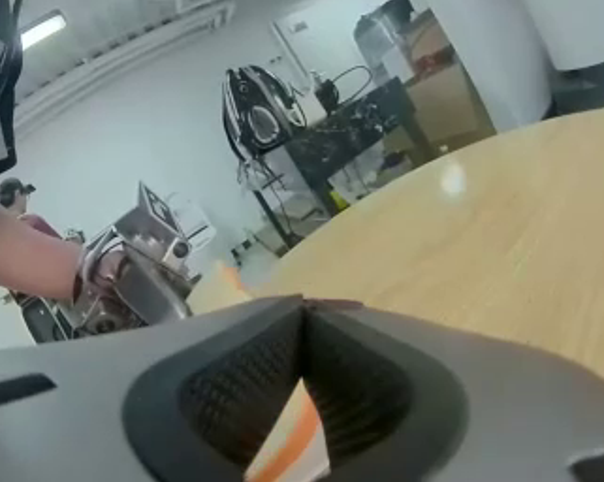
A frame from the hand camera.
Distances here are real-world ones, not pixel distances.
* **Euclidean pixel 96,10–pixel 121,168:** 1.52 m
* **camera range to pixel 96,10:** 1.48 m
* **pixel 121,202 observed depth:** 2.60 m
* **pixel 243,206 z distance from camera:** 3.01 m
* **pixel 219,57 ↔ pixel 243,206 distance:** 1.71 m
